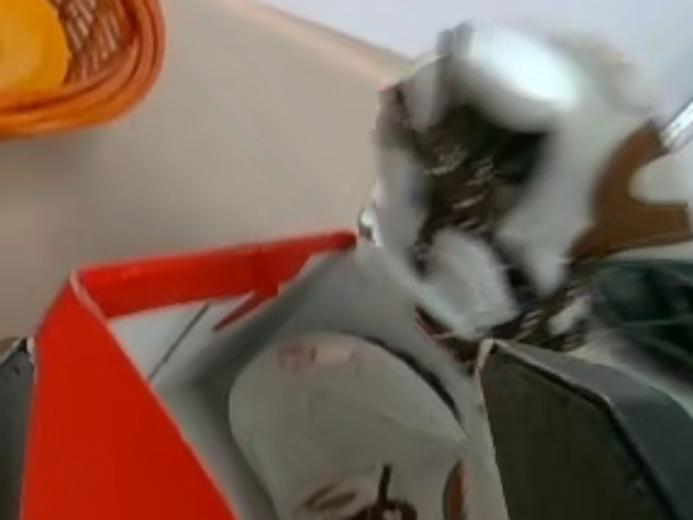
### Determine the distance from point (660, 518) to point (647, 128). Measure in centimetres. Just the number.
15.2

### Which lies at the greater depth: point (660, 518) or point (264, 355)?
point (264, 355)

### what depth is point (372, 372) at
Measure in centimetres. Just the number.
32.5

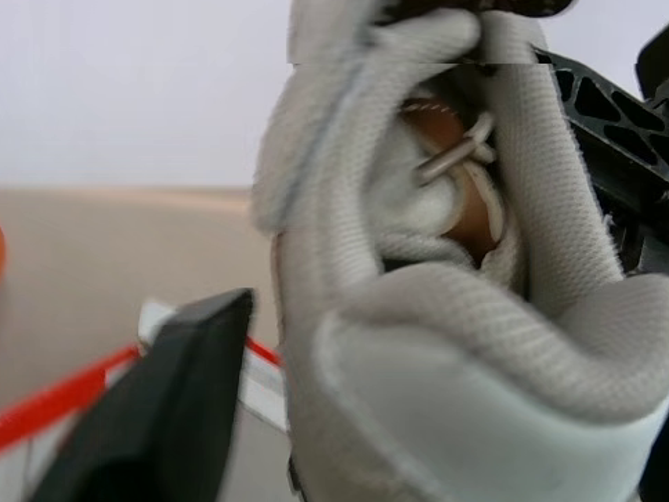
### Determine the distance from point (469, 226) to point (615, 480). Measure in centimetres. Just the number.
4.7

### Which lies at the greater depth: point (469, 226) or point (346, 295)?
point (469, 226)

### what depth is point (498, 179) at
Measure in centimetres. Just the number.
9.4

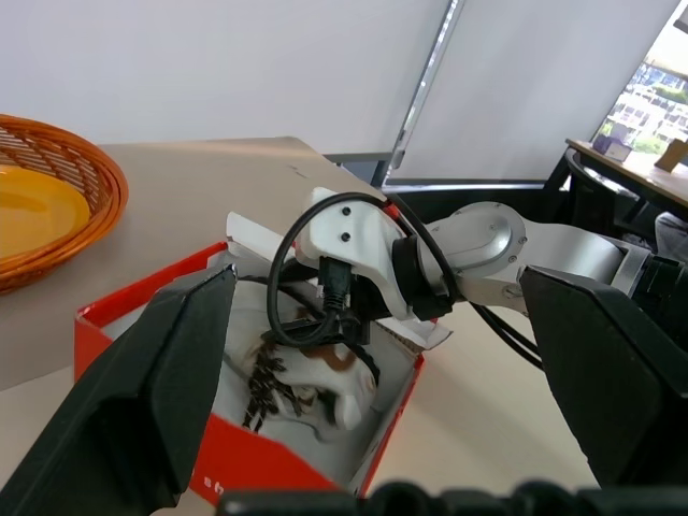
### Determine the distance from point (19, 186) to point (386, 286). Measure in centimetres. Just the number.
39.3

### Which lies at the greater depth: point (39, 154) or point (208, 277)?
point (39, 154)

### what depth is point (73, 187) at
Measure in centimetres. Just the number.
42.9

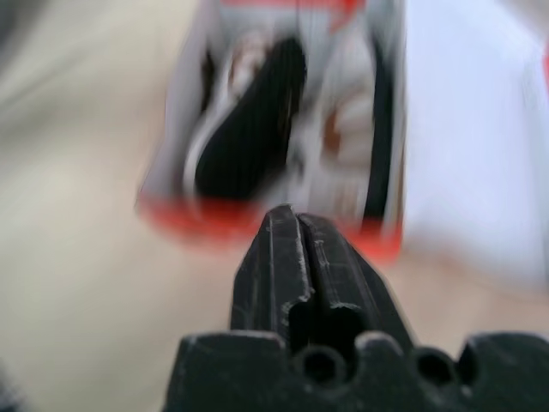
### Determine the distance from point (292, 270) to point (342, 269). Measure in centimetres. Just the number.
1.0

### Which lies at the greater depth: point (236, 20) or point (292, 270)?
point (236, 20)

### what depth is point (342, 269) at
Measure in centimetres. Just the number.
6.6

